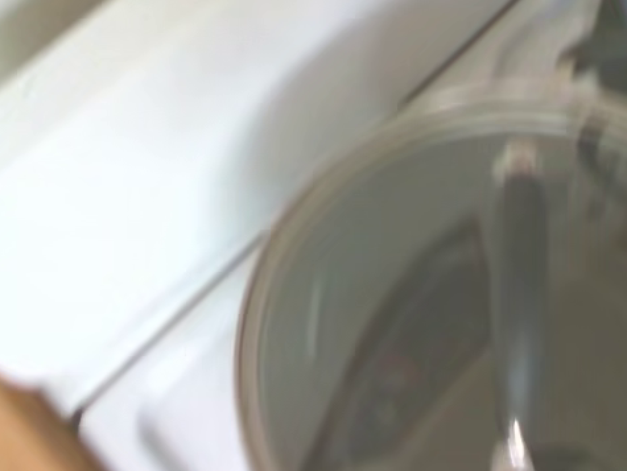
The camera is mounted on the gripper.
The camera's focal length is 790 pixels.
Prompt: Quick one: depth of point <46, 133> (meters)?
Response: Point <46, 133> sits about 0.27 meters away.

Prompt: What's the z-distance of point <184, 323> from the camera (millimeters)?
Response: Maybe 339 millimeters.

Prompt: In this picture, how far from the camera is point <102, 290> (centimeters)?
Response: About 31 centimeters from the camera.

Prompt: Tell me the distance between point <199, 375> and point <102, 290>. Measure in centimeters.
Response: Roughly 5 centimeters in a straight line.

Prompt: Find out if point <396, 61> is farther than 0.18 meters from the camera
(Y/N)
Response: Y.

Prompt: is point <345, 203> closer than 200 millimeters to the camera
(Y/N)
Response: N.

